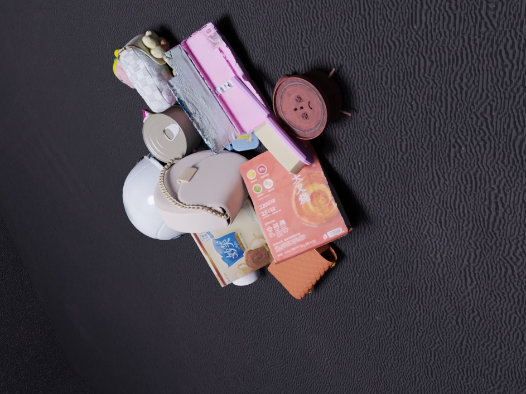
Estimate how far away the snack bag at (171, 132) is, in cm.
134.0
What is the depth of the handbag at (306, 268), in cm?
117.1
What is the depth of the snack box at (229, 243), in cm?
120.7
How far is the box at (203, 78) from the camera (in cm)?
104.3
